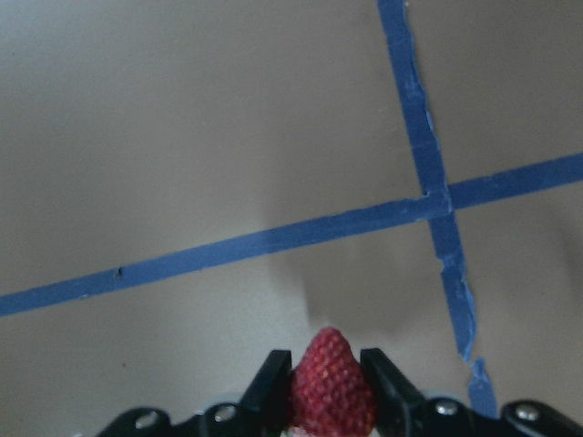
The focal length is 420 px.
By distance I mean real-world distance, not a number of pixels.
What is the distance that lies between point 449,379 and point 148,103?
0.165m

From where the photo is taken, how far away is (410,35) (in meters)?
0.153

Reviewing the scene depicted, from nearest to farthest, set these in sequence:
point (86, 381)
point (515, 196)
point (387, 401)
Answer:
point (387, 401)
point (515, 196)
point (86, 381)

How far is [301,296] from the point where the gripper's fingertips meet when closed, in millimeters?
31

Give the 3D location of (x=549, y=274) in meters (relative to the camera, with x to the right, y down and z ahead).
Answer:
(0.095, 0.020, 0.156)

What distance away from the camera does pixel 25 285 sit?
0.650ft

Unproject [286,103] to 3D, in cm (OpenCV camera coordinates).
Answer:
(-0.2, -4.5, 16.4)

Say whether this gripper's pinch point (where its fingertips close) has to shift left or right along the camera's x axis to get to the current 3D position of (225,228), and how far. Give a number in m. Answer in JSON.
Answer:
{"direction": "left", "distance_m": 0.040}

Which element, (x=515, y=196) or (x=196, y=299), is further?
(x=196, y=299)

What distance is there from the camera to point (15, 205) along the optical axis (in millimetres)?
193

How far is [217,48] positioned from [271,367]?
0.121 m

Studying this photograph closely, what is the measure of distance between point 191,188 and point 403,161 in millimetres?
86

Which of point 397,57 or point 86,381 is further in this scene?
point 86,381

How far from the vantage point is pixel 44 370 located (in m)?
0.203

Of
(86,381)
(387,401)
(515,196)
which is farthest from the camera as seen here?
(86,381)

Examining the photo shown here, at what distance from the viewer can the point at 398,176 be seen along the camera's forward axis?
0.161 m

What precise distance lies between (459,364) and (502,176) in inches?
2.95

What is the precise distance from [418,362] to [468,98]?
0.103 m

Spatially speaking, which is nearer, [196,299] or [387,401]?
[387,401]

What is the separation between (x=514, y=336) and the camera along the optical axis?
16.1 cm

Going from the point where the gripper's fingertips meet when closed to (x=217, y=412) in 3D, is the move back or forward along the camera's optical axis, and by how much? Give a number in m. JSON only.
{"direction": "back", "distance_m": 0.050}

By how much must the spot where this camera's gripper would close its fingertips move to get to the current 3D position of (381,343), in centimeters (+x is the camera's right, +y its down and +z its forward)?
(2.4, -0.8, 1.1)

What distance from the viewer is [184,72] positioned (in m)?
0.170

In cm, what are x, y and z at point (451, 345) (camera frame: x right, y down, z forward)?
(6.2, 4.9, 16.6)

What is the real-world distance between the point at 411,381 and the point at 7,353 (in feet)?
0.626

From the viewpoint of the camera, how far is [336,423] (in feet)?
0.408

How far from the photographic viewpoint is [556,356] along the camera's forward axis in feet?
0.524
